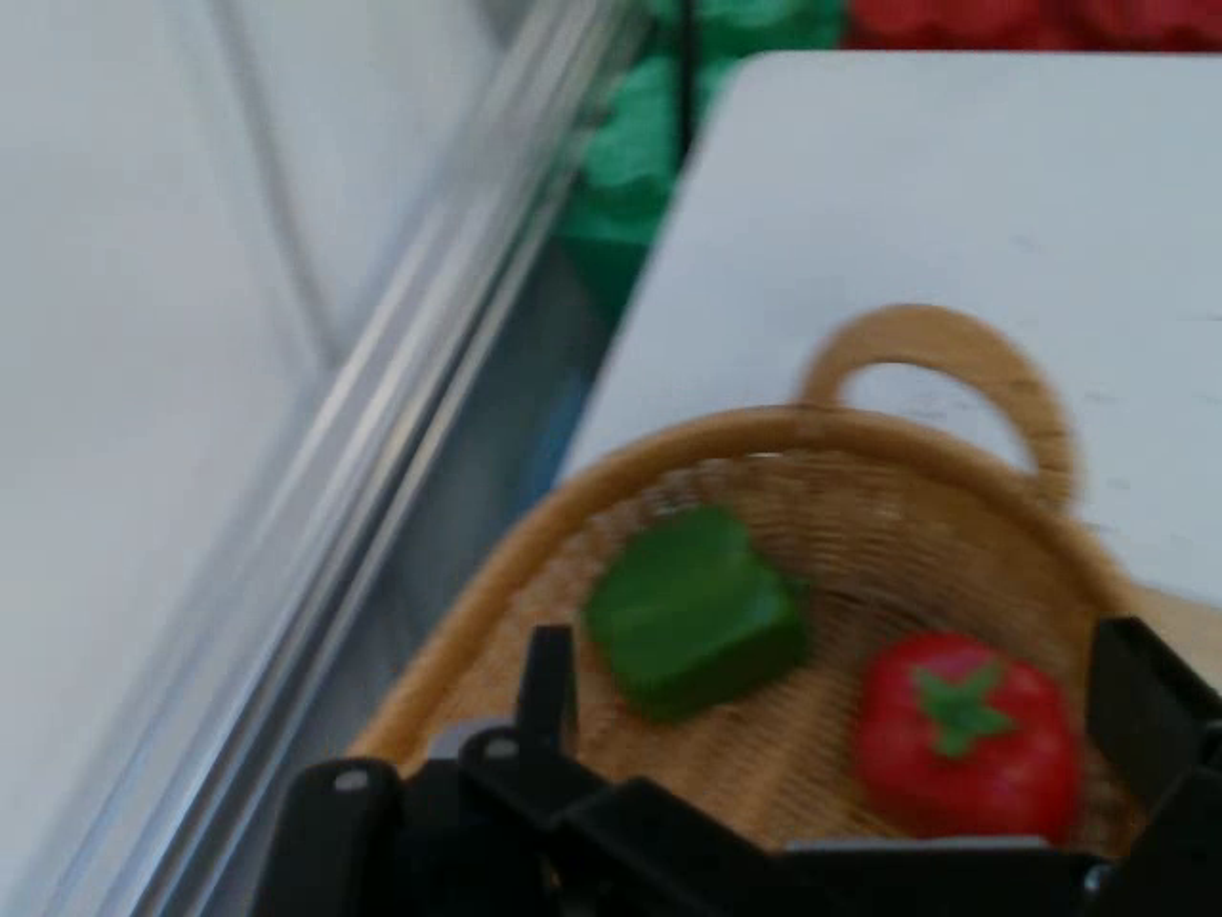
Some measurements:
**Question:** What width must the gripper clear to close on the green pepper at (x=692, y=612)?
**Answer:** 7.2 cm

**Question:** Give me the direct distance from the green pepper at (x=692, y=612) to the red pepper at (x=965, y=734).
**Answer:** 10.0 cm

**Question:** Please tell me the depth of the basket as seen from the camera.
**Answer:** 43.4 cm

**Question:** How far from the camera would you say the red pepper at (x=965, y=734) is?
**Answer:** 38.1 cm

